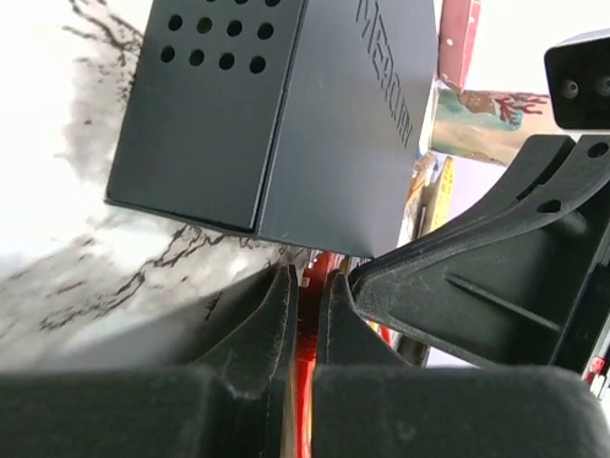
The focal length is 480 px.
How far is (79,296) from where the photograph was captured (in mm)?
73

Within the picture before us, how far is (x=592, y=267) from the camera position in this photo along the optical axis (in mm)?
167

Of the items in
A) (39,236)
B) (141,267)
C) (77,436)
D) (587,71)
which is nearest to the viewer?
(77,436)

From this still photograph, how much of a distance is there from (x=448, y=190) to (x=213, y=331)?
571 millimetres

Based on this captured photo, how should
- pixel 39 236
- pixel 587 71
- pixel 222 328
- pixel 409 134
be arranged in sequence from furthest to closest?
pixel 587 71
pixel 409 134
pixel 222 328
pixel 39 236

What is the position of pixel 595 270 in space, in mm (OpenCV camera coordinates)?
(107, 15, 168)

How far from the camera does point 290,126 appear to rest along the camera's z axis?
2.91 inches

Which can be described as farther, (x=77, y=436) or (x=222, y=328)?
(x=222, y=328)

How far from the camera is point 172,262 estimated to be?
0.09 meters

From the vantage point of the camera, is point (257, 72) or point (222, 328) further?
point (222, 328)

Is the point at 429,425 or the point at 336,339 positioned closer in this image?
the point at 429,425

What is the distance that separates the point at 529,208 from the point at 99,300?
14.8 cm

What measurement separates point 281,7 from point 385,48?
0.187 feet

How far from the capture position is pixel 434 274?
159mm

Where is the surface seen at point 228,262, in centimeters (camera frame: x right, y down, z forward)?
(-1.8, 0.8, 11.7)

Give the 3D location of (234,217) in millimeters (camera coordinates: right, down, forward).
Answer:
(-10, -2, 69)

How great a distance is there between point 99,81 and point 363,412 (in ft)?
0.19

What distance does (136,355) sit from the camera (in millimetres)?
90

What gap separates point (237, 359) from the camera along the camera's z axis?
80 mm

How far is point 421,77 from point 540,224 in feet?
0.22

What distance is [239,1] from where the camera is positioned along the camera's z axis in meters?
0.07

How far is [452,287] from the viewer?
0.16 m
